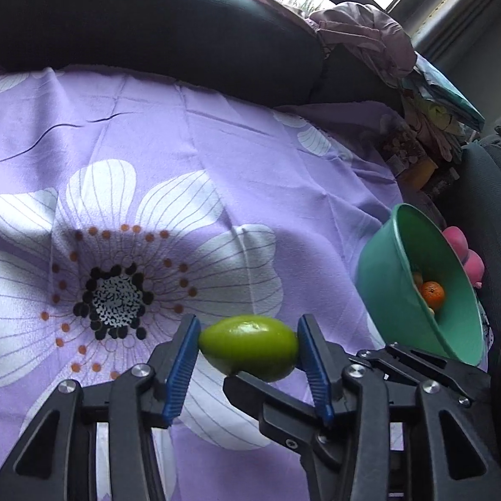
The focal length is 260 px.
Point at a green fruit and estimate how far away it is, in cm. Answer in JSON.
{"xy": [257, 345], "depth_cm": 10.2}
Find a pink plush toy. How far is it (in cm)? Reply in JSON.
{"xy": [471, 261], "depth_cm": 47.1}
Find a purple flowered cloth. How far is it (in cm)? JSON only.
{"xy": [86, 207], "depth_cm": 14.0}
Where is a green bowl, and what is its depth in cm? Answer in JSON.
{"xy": [391, 290], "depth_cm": 19.2}
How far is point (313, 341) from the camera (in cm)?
9.6
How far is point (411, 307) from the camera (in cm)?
17.5
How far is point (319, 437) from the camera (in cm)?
6.7
